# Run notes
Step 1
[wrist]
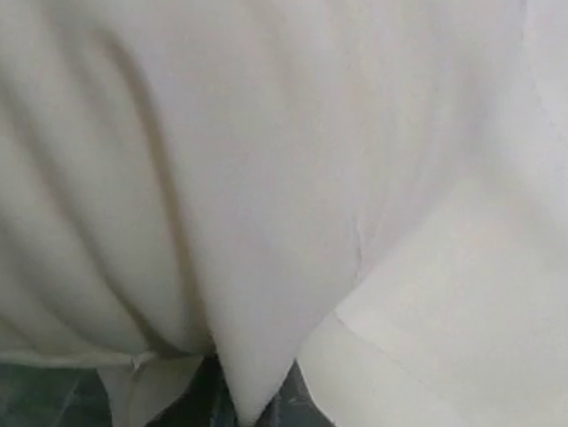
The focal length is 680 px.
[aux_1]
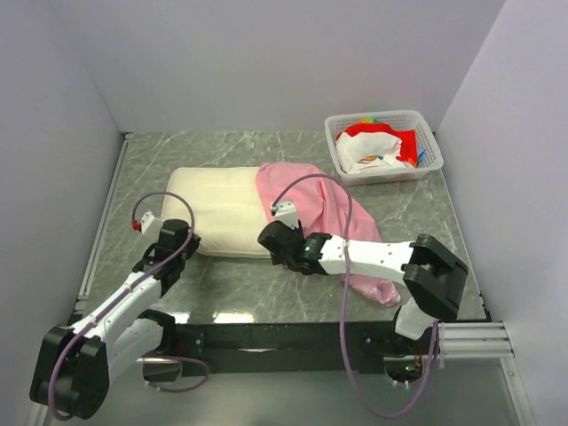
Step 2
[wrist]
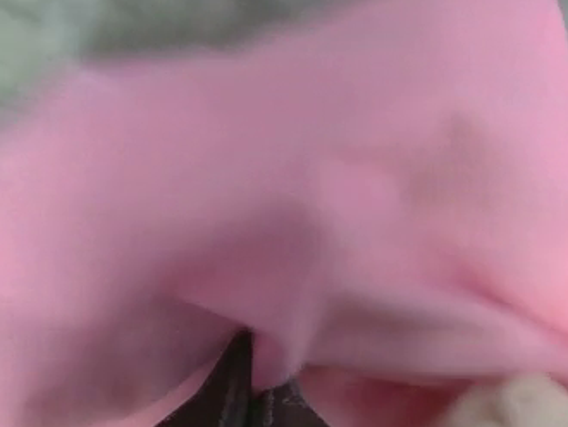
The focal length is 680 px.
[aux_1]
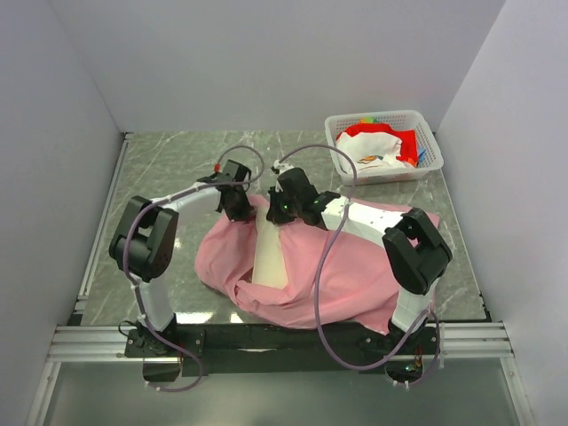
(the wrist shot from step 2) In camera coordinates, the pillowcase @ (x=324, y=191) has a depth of 13.8cm.
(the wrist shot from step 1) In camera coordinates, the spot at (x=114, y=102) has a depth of 11.2cm.
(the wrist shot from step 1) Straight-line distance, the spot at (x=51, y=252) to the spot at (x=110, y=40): 3.6cm.
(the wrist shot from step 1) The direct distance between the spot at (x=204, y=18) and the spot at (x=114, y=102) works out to 2.1cm.
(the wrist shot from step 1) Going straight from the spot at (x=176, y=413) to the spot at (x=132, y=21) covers 6.3cm.
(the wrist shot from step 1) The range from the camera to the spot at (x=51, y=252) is 11.3cm.
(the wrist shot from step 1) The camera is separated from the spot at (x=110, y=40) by 11.1cm.
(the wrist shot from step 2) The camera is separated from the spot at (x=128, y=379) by 14.8cm.
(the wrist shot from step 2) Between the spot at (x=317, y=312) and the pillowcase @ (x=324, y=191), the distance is 2.6cm.
